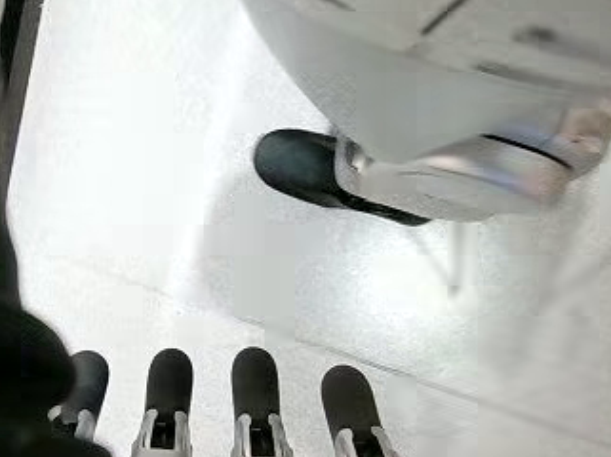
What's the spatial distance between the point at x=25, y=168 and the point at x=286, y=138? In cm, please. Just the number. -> 32.5
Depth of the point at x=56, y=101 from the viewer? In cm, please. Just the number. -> 68.4
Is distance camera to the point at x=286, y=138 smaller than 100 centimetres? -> Yes.
